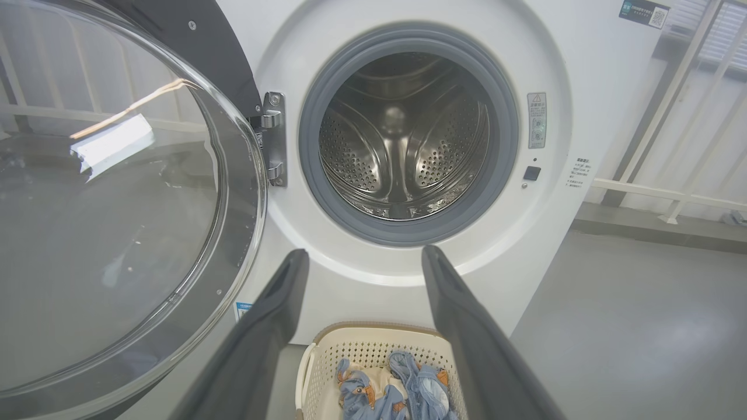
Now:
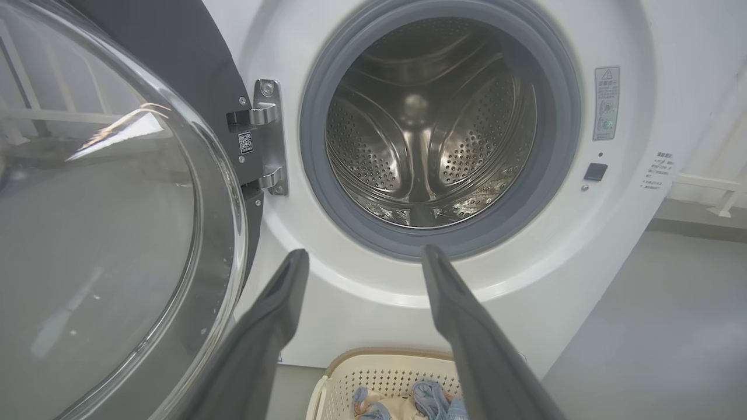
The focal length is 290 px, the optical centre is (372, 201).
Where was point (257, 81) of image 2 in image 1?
[266, 93]
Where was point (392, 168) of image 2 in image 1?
[373, 171]
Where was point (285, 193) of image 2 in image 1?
[284, 185]
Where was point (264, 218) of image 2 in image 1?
[265, 206]
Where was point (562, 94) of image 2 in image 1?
[503, 112]
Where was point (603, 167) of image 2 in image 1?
[537, 169]
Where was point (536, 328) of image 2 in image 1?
[491, 305]
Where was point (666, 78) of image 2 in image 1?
[579, 102]
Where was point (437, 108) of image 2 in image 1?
[413, 120]
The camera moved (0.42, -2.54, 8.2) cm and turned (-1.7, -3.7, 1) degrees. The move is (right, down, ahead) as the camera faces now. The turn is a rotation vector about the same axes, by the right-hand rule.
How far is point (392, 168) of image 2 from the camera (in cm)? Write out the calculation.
Match in image 1: (373, 171)
Lens distortion: small
With the camera's turn undone = (373, 171) rotated by (1.7, 3.7, -1) degrees = (391, 162)
Disparity in y = 162 - 168 = -6 px, too small to triangulate
Depth: about 68.6 cm
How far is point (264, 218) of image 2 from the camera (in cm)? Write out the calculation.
Match in image 1: (265, 206)
Lens distortion: small
With the camera's turn undone = (265, 206) rotated by (1.7, 3.7, -1) degrees = (286, 199)
Disparity in x = 286 - 264 = 22 px
Pixels from centre = 286 - 372 = -86 px
Depth = (focal length * move right - pixels from centre * move ahead) / disparity = (290 * 0.42 - (-86) * 8.2) / 22 = (121.8 - (-705.2)) / 22 = 827 / 22 = 37.6 cm
